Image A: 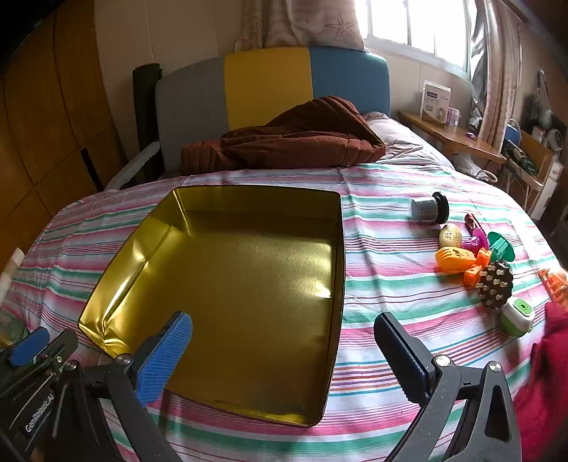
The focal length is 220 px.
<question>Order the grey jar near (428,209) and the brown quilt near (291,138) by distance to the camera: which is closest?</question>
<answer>the grey jar</answer>
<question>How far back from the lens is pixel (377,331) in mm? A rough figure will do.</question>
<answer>103 millimeters</answer>
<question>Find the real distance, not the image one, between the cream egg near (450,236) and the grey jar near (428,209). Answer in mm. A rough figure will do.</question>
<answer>59 millimeters</answer>
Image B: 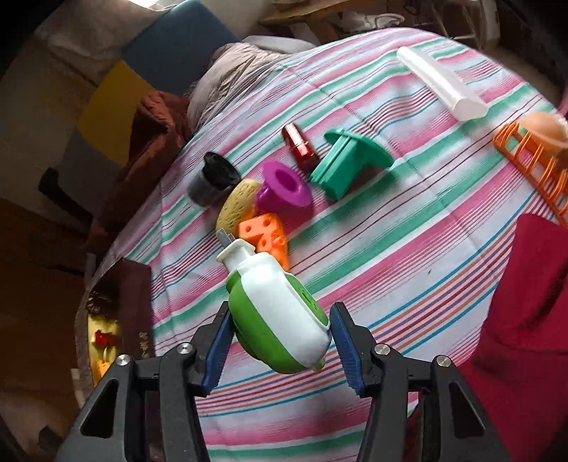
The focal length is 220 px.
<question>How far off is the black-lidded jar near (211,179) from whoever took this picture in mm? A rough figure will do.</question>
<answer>239 millimeters</answer>
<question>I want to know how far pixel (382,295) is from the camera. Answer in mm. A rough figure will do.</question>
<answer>151 millimeters</answer>
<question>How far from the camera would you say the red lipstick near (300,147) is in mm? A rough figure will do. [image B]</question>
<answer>209 millimeters</answer>
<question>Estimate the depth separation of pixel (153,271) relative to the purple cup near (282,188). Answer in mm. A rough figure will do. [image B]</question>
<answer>128 millimeters</answer>
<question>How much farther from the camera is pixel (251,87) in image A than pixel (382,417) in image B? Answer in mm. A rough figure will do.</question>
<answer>702 millimeters</answer>
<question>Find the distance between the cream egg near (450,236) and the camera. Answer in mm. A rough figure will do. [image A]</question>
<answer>266 millimeters</answer>
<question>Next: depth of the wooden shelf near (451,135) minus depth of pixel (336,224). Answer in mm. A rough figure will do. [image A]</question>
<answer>395 millimeters</answer>
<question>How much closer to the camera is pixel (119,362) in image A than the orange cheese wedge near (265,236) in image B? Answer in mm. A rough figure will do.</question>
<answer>137 millimeters</answer>
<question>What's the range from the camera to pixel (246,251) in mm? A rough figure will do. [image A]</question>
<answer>293 millimeters</answer>
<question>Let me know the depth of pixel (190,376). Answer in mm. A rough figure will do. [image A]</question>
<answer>182 millimeters</answer>
